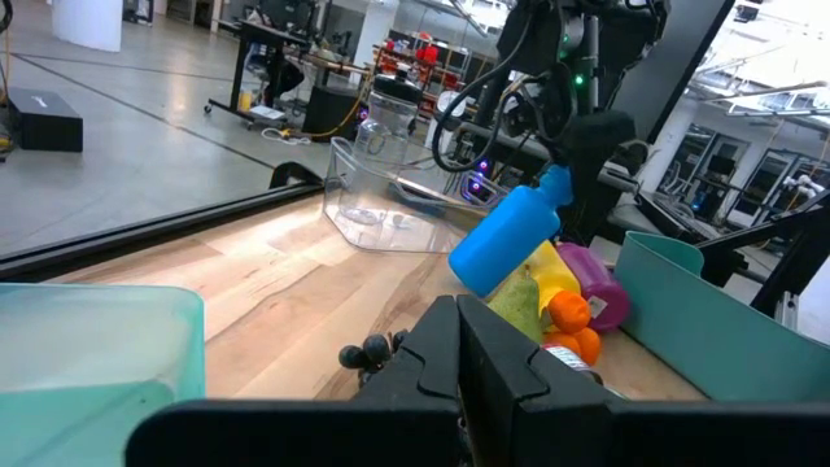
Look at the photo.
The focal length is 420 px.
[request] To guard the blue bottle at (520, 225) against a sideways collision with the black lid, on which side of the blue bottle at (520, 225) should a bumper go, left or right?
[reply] Left
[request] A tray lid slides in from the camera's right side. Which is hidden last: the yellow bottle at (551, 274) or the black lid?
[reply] The black lid
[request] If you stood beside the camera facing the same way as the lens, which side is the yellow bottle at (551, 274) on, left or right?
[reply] Right
